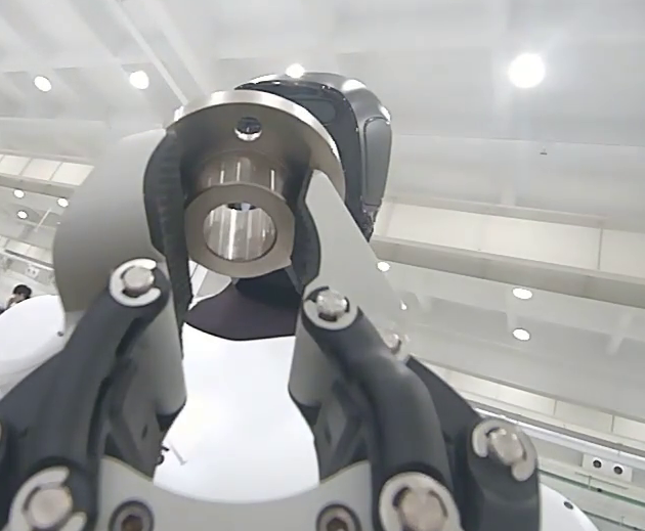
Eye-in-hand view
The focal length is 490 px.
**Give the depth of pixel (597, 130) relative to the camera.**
Estimated at 4129 mm.

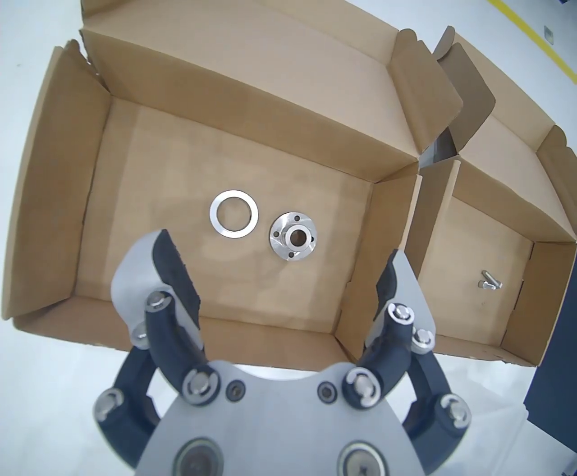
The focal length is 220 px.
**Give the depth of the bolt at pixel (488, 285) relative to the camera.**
Estimated at 318 mm.

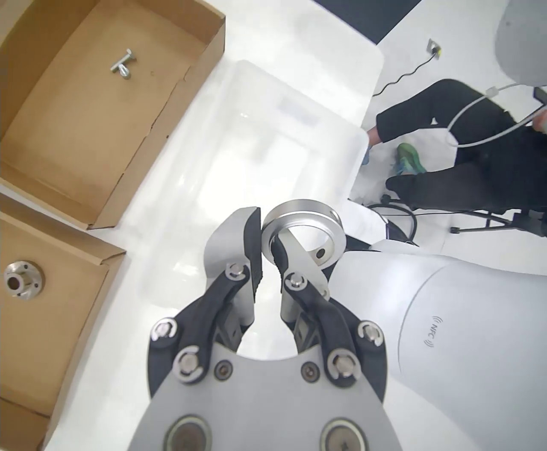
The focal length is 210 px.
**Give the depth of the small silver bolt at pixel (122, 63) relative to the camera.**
Estimated at 272 mm.

